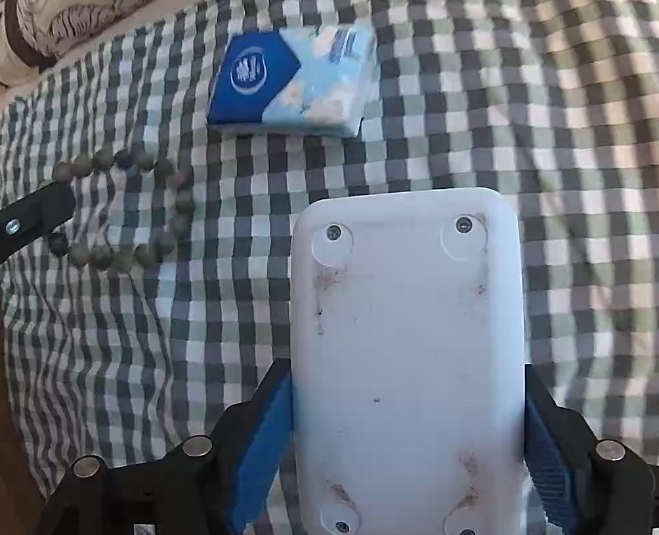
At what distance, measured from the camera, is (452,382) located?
99 millimetres

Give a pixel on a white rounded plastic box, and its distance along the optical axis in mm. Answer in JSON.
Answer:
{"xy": [405, 367], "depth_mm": 103}

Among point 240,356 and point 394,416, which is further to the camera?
point 240,356

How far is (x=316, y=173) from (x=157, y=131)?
0.112 meters

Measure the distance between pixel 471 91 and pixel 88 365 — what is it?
0.887 ft

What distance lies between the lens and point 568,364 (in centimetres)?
13.6

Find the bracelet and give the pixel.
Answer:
[142,207]

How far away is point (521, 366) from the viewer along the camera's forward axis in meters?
0.097

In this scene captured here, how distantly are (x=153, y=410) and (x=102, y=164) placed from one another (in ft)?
0.496

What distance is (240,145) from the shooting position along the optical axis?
7.75 inches

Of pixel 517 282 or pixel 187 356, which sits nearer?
pixel 517 282

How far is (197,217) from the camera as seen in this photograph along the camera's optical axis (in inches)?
7.99

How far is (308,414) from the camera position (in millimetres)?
110

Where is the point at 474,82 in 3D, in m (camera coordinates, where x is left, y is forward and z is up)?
(-0.061, 0.155, 0.082)

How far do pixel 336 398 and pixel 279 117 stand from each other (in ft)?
0.428

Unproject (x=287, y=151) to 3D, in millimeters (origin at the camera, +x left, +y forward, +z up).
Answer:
(21, 186, 55)

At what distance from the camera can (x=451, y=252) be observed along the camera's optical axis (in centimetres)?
10.4

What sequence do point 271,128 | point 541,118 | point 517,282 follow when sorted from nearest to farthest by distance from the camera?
point 517,282 < point 541,118 < point 271,128

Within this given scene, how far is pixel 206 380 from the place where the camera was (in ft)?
0.636
